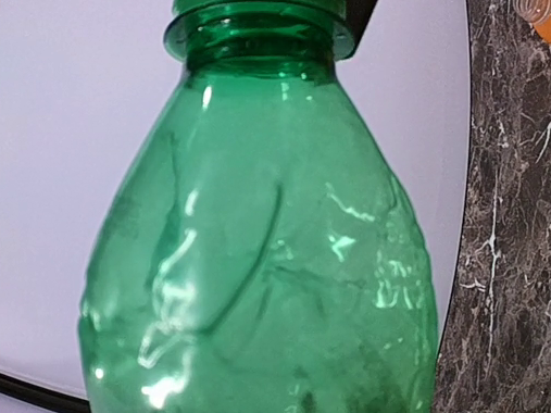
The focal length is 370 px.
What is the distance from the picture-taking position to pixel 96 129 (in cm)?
56.3

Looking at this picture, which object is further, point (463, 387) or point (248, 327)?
point (463, 387)

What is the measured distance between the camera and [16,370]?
21.66 inches

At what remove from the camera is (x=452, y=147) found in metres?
0.584

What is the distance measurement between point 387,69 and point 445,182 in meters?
0.211

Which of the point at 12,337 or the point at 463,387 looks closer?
the point at 463,387

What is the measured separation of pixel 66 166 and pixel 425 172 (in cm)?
60.0

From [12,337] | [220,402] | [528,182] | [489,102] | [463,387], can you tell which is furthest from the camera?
[12,337]

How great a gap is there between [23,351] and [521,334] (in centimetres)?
80.4

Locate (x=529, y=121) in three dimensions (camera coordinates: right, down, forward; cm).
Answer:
(33.2, -11.3, 40.1)

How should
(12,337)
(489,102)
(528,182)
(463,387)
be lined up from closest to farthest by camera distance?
(528,182) → (463,387) → (489,102) → (12,337)

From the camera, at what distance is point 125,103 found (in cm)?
56.6

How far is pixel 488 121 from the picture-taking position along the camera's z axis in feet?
1.645

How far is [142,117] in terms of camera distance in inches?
22.34

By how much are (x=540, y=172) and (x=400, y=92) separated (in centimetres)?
27.6

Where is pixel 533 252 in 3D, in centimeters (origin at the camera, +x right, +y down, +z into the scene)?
(31.1, 5.2, 37.4)

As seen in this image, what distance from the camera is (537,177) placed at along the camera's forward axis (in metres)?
0.383

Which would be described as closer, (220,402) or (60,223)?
(220,402)

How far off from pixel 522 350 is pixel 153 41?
705 mm

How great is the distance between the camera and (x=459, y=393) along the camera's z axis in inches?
18.17

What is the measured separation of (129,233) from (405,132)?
1.946 ft

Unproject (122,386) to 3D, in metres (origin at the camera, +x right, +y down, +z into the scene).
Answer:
(-0.023, 0.027, 0.048)

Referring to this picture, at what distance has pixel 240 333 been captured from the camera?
0.049 meters
